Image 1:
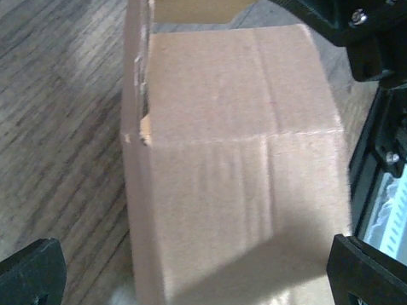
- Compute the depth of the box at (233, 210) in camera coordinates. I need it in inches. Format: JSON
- {"value_in": 3.9}
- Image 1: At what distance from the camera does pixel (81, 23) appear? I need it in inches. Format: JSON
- {"value_in": 8.2}
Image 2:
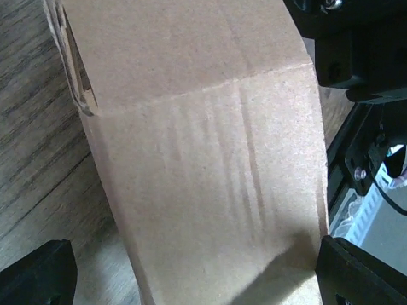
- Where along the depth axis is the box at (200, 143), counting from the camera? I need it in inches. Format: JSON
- {"value_in": 3.0}
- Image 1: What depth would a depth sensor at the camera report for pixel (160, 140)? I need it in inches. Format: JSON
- {"value_in": 3.6}
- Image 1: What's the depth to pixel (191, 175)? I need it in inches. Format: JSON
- {"value_in": 3.7}
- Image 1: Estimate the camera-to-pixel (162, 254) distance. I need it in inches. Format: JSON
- {"value_in": 3.8}
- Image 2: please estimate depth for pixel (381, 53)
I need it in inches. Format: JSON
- {"value_in": 4.7}
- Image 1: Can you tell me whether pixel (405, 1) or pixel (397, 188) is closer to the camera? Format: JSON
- {"value": "pixel (405, 1)"}
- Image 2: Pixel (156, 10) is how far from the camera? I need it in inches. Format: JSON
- {"value_in": 2.9}
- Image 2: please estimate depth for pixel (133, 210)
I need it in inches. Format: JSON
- {"value_in": 2.9}
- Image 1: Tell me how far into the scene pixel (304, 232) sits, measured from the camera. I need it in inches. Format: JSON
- {"value_in": 4.0}
